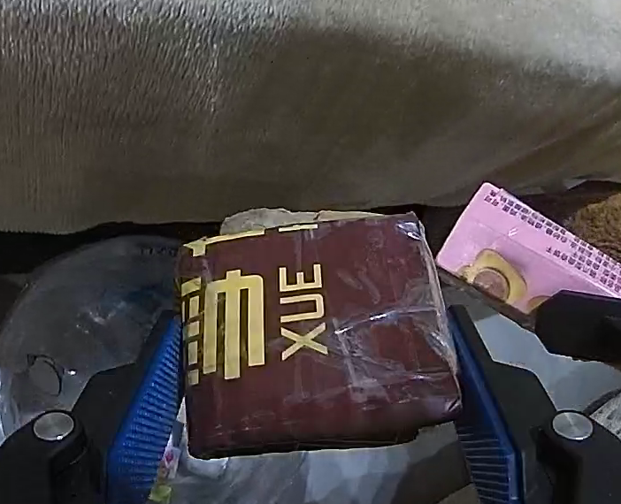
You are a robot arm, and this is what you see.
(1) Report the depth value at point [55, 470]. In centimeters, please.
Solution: 7.2 cm
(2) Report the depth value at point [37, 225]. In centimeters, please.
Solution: 20.9 cm
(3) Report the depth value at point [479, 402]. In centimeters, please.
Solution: 9.0 cm
